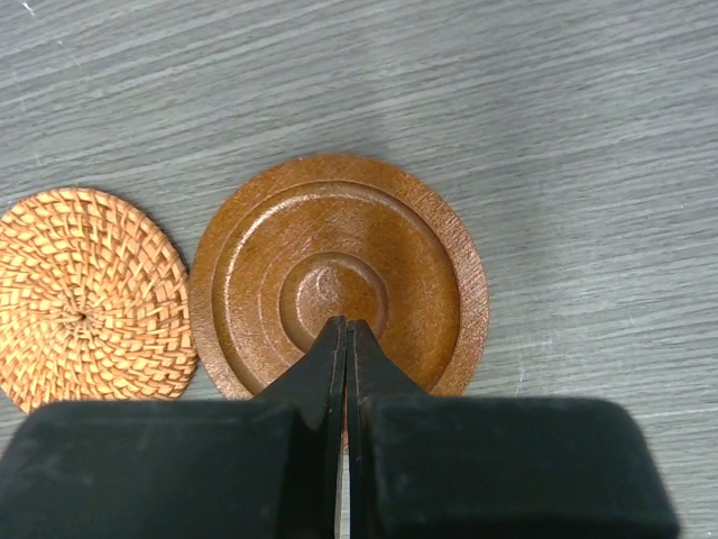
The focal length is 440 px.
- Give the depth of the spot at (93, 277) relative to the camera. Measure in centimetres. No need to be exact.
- 18 centimeters.
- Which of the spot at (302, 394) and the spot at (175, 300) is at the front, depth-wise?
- The spot at (302, 394).
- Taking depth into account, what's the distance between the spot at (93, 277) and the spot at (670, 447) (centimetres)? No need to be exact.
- 23 centimeters.
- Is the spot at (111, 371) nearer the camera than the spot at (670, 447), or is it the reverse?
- The spot at (670, 447).
